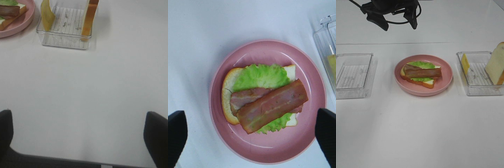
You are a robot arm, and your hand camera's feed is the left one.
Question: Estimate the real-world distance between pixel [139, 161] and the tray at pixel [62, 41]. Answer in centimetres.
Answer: 28.8 cm

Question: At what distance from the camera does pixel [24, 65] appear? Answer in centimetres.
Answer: 44.2 cm

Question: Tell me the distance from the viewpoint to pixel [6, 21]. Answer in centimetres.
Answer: 49.4 cm

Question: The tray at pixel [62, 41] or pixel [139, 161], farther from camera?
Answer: the tray at pixel [62, 41]

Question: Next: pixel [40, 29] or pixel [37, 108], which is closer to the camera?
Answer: pixel [37, 108]

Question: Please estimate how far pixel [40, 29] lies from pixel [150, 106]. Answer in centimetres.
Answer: 28.3 cm

